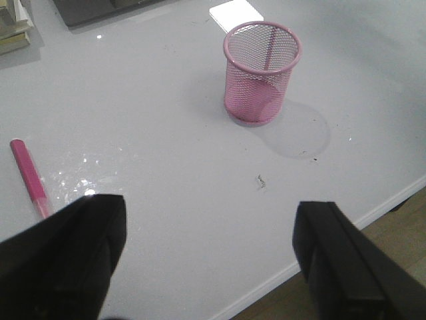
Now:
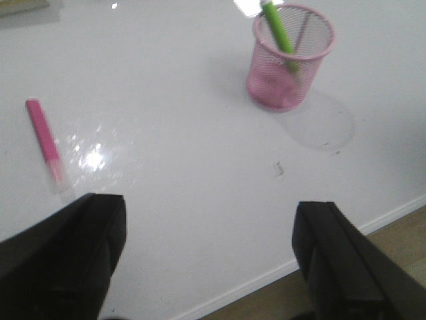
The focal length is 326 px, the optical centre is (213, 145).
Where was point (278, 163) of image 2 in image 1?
[259, 176]
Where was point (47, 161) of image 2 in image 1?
[34, 200]
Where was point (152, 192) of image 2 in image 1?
[140, 218]
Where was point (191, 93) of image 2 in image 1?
[170, 117]
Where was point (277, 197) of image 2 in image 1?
[262, 208]
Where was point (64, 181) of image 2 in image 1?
hidden
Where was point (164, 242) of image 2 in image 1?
[155, 266]
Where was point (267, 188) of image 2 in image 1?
[252, 201]
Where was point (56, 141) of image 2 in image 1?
[42, 179]
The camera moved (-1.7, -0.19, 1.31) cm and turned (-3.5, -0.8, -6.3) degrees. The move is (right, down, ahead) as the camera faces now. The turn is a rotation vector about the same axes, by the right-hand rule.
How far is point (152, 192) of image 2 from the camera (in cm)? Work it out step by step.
In image 1: (140, 218)
Lens distortion: small
Without the rotation = (140, 218) rotated by (3.5, 0.8, 6.3) degrees = (139, 189)
Parallax in x = 139 - 152 = -13 px
Pixels from centre = 139 - 213 = -74 px
Depth = (focal length * move right - pixels from centre * move ahead) / parallax = (326 * (-1.7) - (-74) * 1.31) / (-13) = (-554.2 - (-96.94)) / (-13) = -457.26 / (-13) = 35.2 cm
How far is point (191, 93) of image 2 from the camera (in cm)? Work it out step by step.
In image 1: (170, 117)
Lens distortion: small
Without the rotation = (170, 117) rotated by (3.5, 0.8, 6.3) degrees = (179, 93)
Parallax in x = 179 - 191 = -12 px
Pixels from centre = 179 - 213 = -34 px
Depth = (focal length * move right - pixels from centre * move ahead) / parallax = (326 * (-1.7) - (-34) * 1.31) / (-12) = (-554.2 - (-44.54)) / (-12) = -509.66 / (-12) = 42.5 cm
